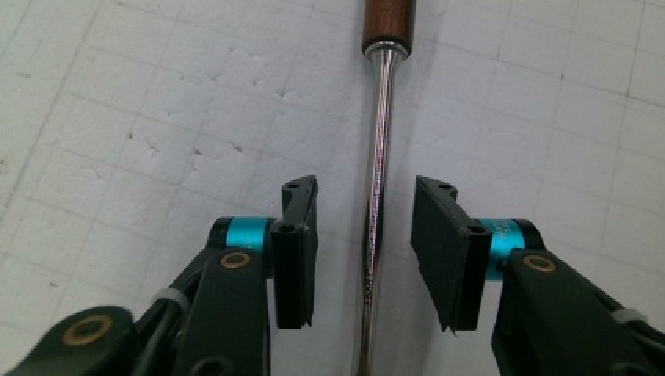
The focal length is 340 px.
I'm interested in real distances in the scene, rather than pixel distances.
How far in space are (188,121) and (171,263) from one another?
0.164ft

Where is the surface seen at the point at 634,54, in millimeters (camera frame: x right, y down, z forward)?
(110, -49, 124)

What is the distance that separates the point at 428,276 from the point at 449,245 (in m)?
0.015

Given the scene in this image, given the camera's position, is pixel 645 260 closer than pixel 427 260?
No

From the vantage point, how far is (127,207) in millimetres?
117

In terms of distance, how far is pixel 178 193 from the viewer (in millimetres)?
118

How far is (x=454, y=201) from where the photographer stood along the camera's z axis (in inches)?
3.20

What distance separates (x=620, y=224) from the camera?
115 mm

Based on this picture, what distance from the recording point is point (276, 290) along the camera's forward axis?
0.073 meters

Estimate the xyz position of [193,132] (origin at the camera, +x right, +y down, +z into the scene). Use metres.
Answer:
(-0.049, -0.020, 0.121)

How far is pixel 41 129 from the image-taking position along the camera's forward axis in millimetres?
121

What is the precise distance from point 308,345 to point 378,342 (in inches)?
0.90

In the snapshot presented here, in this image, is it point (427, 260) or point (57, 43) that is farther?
point (57, 43)

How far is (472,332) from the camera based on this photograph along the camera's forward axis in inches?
4.33

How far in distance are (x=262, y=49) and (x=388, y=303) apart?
10.0 centimetres

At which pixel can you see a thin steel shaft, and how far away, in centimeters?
(378, 195), 10.7 centimeters

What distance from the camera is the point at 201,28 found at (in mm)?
127
